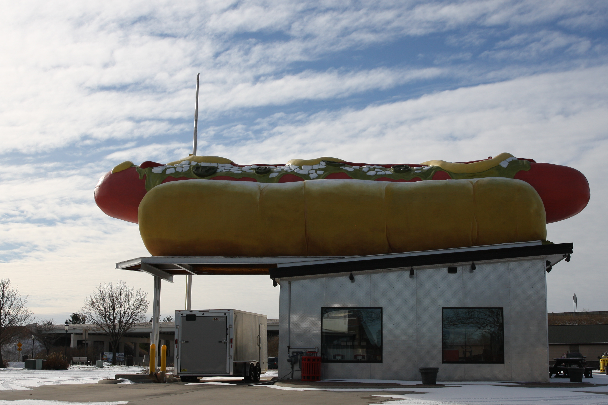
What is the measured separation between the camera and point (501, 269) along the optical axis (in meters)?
18.0

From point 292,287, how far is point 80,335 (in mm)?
58131

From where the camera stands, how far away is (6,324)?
1822 inches

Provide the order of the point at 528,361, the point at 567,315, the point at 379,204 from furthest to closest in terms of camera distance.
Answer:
the point at 567,315
the point at 379,204
the point at 528,361

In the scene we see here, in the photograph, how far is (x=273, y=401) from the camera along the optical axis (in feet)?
43.6

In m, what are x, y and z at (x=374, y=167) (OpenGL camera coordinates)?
(2.54, 1.25, -22.73)

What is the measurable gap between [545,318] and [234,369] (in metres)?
9.56

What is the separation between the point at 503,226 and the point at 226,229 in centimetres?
898

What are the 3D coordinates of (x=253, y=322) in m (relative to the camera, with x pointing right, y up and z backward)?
(-1.83, -4.38, -23.12)

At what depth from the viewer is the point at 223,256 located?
836 inches

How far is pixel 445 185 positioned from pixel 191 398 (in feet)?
35.0

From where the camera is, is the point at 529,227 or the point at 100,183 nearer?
the point at 529,227

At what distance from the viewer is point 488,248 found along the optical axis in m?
18.0

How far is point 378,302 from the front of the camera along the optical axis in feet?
60.5

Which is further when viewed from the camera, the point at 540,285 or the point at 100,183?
the point at 100,183

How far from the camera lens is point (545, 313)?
17.3 metres

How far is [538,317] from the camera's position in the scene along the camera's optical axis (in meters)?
17.4

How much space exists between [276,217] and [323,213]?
1554 millimetres

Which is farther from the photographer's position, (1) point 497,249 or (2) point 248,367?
(2) point 248,367

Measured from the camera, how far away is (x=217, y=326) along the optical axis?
19953 mm

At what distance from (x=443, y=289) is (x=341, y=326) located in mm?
3188

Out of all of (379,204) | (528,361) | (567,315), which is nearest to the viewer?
(528,361)

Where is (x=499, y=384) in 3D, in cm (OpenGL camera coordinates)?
(516, -480, -1656)
